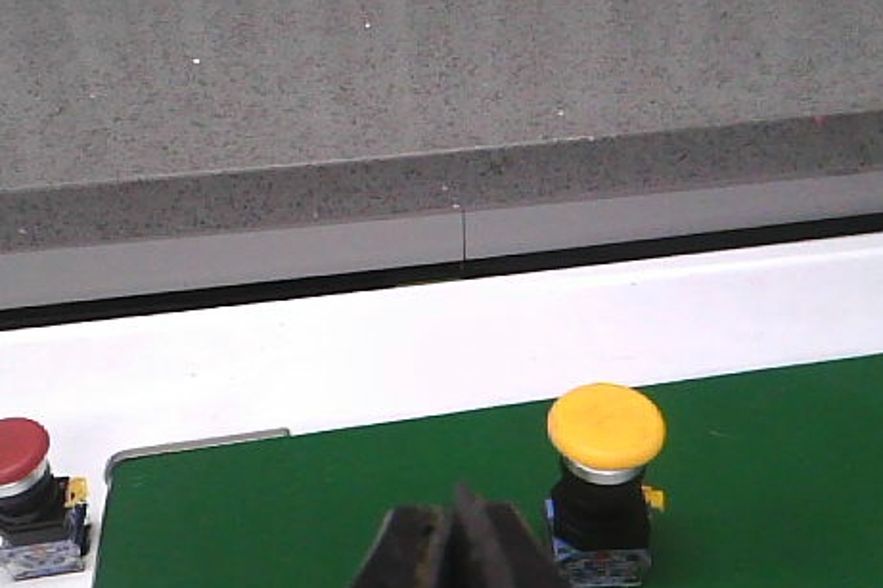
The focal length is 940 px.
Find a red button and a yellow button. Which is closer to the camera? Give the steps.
Red button: pixel (4, 451), depth ≈ 40.6 cm
Yellow button: pixel (604, 426), depth ≈ 32.2 cm
Comparison: 32.2 < 40.6
Closer to the camera: yellow button
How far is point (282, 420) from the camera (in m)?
0.516
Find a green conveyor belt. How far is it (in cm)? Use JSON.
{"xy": [859, 525], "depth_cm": 36.4}
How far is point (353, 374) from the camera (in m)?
0.541
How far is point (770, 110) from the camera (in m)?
0.555
